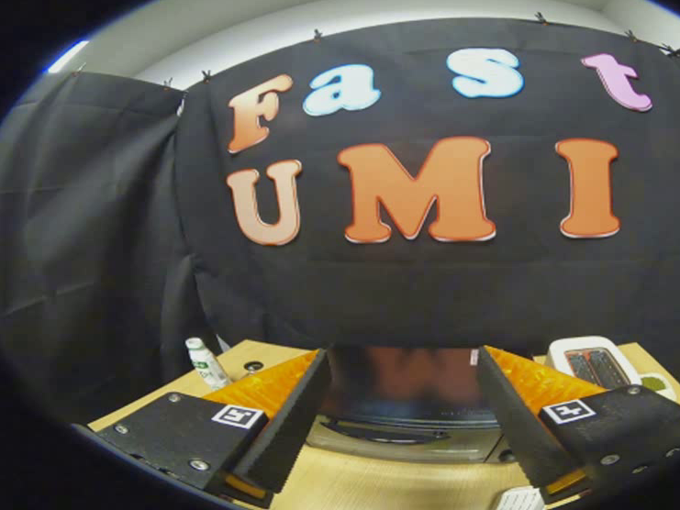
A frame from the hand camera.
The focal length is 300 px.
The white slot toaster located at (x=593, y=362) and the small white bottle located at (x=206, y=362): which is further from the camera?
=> small white bottle
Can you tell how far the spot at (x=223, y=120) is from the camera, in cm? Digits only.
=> 94.6
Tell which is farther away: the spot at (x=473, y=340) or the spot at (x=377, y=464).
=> spot at (x=473, y=340)
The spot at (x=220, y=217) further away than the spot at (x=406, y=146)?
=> Yes.
